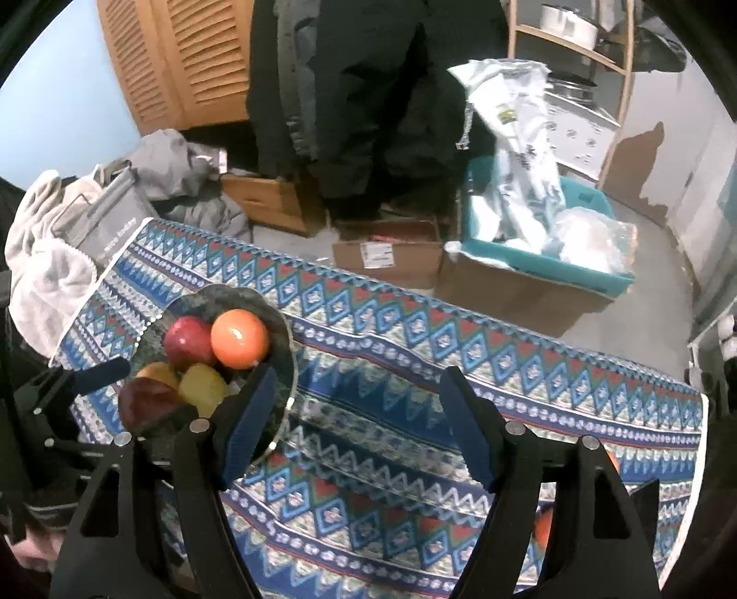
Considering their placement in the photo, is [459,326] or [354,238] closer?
[459,326]

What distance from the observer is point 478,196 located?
49.6cm

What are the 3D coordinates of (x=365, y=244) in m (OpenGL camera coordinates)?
(0.021, 0.128, -0.672)

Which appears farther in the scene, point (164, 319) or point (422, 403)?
point (164, 319)

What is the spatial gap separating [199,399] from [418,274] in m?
0.589

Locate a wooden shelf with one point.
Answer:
(626,91)

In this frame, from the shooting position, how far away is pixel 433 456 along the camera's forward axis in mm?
232

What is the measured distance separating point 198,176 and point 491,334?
2.761 ft

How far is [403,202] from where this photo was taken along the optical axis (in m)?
0.792

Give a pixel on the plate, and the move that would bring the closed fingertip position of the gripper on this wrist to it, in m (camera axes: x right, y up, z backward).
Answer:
(283,341), offset (-0.075, -0.007, -0.150)

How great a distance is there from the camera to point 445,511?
20.2cm

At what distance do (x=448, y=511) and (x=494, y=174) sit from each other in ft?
1.606

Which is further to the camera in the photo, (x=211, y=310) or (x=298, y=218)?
(x=298, y=218)

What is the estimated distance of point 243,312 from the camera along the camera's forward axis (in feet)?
0.945

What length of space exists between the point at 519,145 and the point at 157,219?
26.92 inches

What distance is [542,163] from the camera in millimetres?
419

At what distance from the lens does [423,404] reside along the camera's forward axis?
257 mm

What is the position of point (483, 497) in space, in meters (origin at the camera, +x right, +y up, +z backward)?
(0.123, -0.194, -0.206)

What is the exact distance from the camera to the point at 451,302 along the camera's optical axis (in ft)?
1.795
